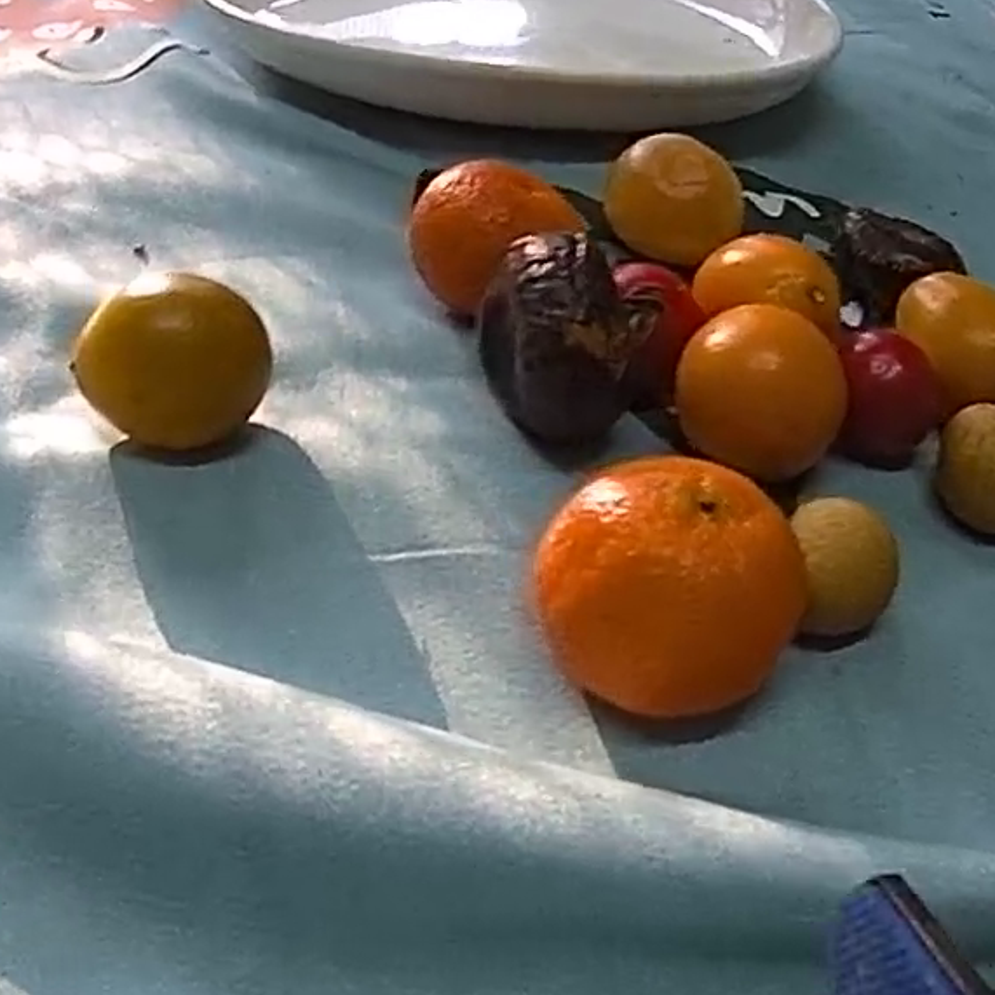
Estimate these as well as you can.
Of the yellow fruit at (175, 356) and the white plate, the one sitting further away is the white plate.
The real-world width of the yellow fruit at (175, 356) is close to 4.0 centimeters.
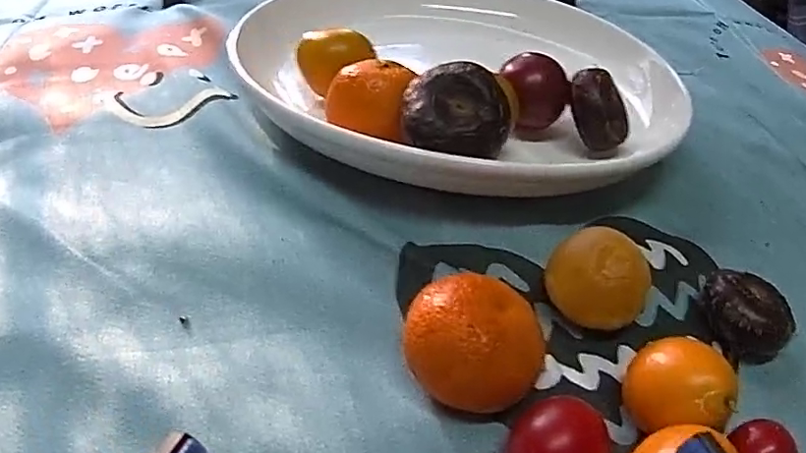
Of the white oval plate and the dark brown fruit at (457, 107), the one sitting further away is the white oval plate.
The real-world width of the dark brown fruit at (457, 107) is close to 4.3 centimeters.
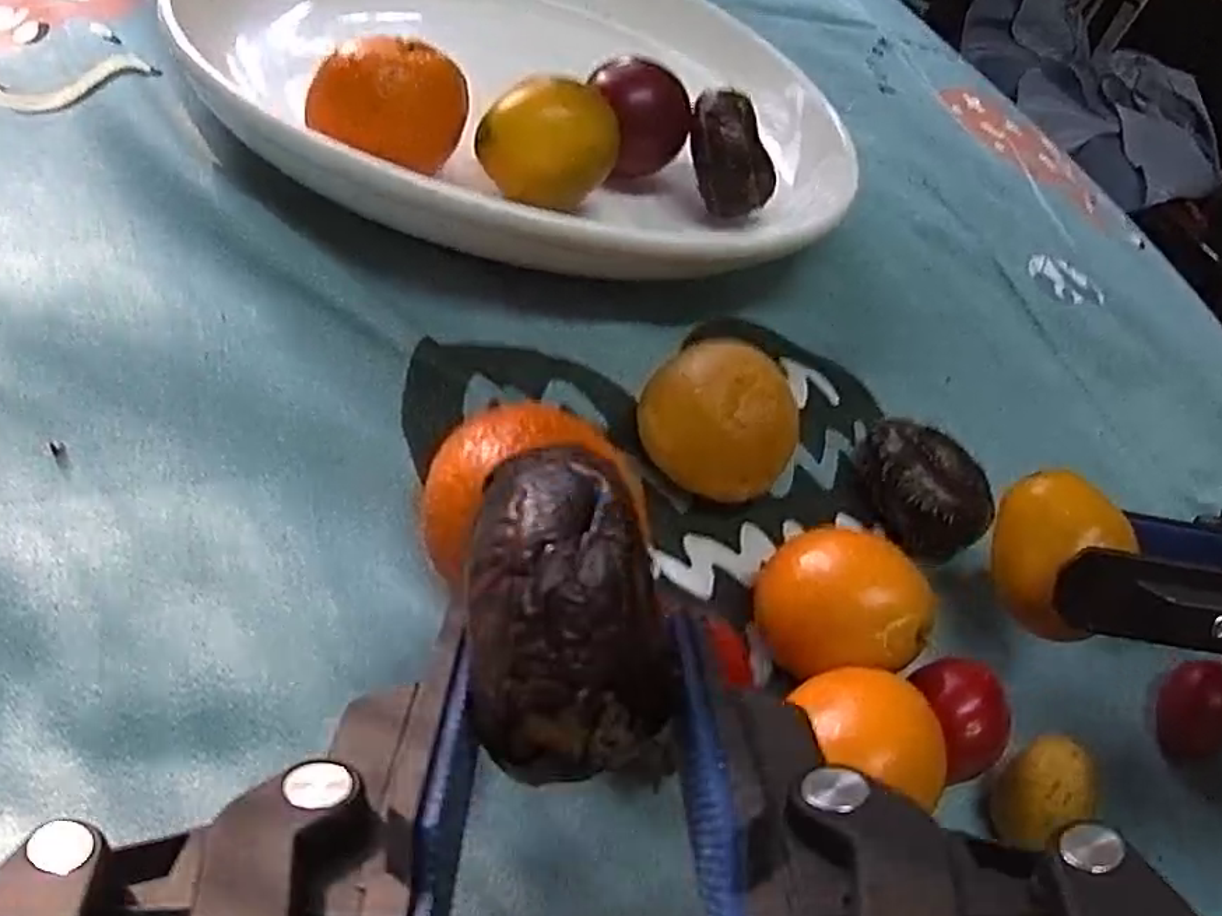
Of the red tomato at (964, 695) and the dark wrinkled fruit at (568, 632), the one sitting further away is the red tomato.
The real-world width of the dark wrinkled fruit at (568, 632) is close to 2.2 centimeters.
